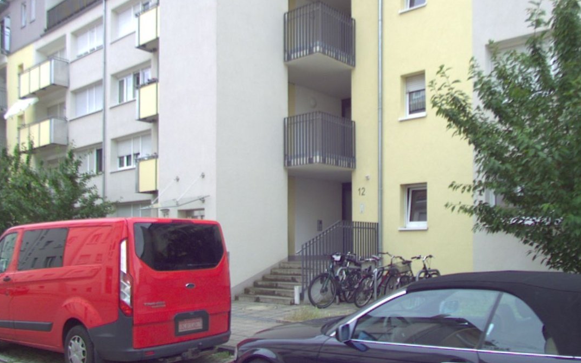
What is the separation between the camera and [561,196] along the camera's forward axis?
784cm

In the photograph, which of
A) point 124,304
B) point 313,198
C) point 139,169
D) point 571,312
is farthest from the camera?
point 139,169

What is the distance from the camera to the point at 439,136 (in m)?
13.5

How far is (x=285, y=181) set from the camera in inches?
579

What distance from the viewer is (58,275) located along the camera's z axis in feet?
22.0

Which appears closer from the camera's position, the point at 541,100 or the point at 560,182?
the point at 541,100

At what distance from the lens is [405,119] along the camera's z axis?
14.2 meters

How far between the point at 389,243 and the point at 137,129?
1272 centimetres

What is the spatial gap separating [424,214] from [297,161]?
4834 mm

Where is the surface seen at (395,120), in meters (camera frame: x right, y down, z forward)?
(2.74, -1.53, 14.41)

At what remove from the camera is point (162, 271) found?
250 inches

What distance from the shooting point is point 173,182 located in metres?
13.9

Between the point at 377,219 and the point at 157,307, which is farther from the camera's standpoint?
the point at 377,219

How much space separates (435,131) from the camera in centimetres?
1361

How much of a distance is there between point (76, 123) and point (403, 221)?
59.2ft

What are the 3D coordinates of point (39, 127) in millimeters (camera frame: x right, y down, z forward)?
(-12262, -2528, 26827)

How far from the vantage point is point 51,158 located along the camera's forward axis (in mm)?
28802

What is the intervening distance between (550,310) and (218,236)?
4771mm

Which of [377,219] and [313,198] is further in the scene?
[313,198]

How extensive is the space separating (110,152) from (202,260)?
1786 cm

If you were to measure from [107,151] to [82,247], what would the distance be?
1839 cm

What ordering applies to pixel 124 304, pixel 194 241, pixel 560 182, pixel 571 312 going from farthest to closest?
pixel 560 182 > pixel 194 241 > pixel 124 304 > pixel 571 312

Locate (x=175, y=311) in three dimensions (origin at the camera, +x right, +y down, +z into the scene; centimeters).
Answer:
(-137, 150, 634)
